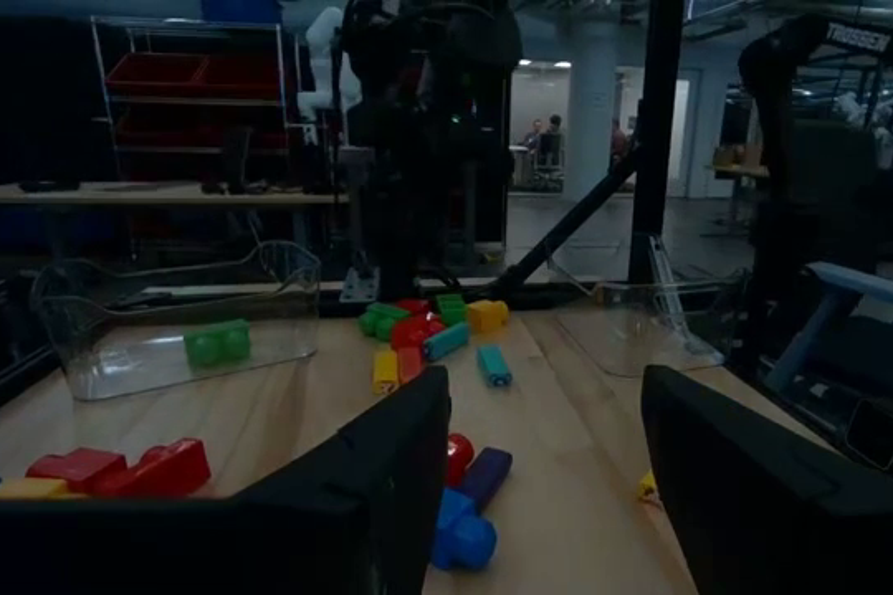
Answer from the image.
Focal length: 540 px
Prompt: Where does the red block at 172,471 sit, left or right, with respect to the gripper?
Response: left

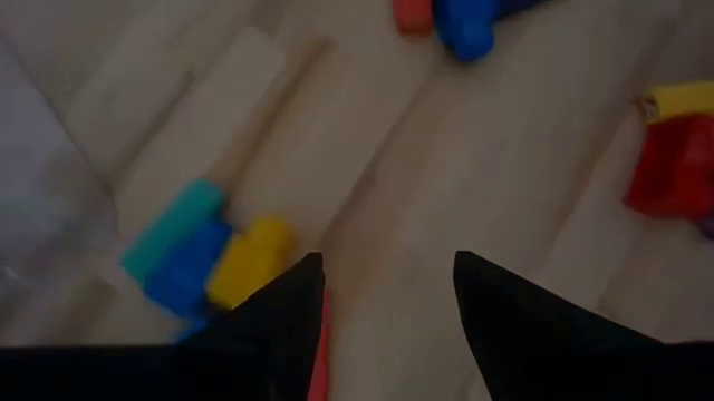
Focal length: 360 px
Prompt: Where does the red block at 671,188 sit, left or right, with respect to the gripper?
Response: right

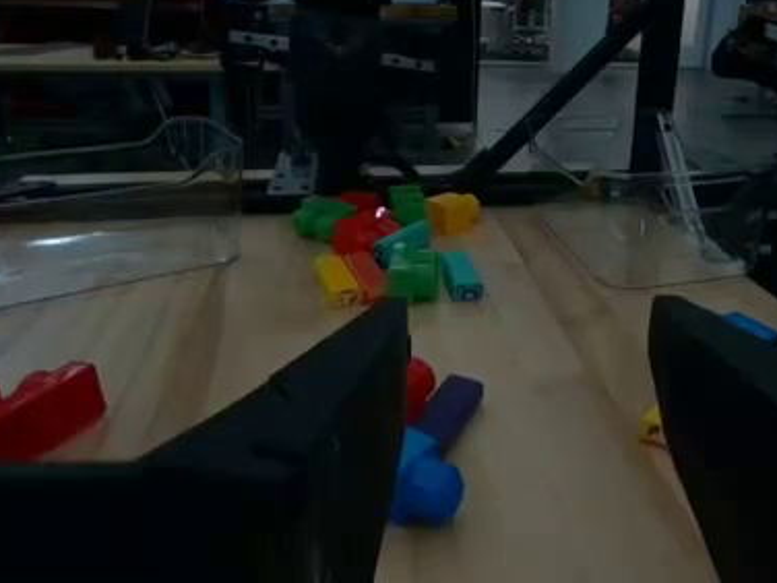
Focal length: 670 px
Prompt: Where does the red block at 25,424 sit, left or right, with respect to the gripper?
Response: left

